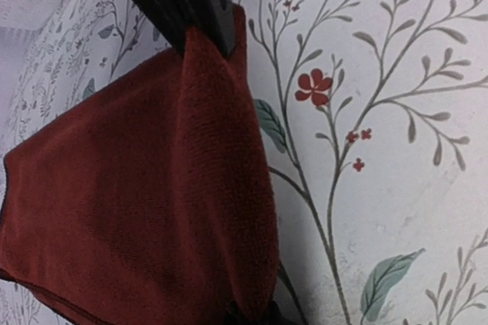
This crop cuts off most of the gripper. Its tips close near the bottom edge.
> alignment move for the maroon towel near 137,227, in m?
Left by 0.054 m / up by 0.004 m.
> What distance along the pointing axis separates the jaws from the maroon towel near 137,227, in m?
Roughly 0.041 m.
